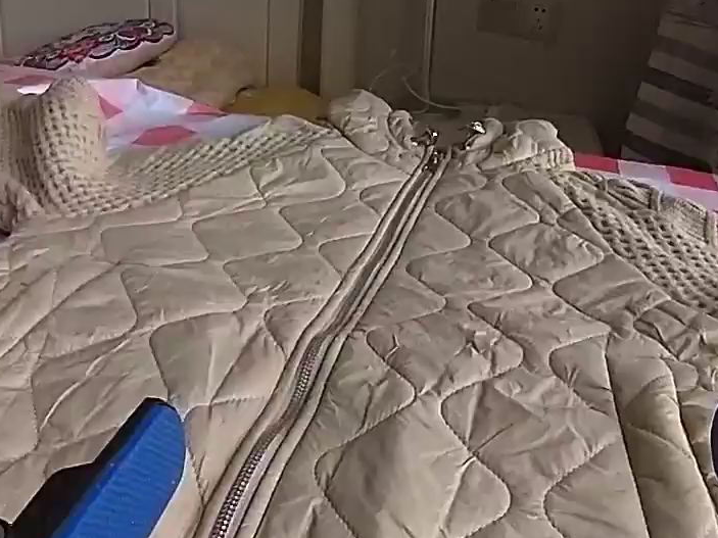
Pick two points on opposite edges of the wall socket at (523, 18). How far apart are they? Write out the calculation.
Real size ≈ 19.0 cm
Opposite edges: (477, 10), (559, 25)
Size in the image = √((559 - 477)² + (25 - 10)²) = 83 px
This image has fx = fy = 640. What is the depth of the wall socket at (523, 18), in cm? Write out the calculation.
Distance = focal length · real size / size in the image = 640 · 19.0 / 83 = 146.5 cm
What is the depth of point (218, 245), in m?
0.46
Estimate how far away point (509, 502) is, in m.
0.26
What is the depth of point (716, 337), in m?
0.36
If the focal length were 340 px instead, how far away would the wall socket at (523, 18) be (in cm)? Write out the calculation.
Distance = focal length · real size / size in the image = 340 · 19.0 / 83 = 77.8 cm
